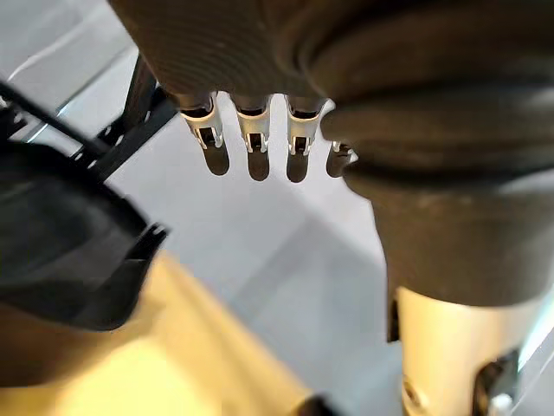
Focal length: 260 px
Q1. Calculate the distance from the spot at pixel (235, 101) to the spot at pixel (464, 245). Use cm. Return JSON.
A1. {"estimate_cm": 10.7}

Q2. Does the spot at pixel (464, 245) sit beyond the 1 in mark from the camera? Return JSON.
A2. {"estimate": true}

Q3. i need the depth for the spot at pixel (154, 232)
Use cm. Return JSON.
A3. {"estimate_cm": 30.5}

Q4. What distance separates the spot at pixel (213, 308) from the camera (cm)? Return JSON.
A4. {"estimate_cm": 33.3}

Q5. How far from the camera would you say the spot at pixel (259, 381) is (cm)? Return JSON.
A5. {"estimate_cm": 27.3}

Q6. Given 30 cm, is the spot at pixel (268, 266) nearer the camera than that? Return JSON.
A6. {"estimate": false}

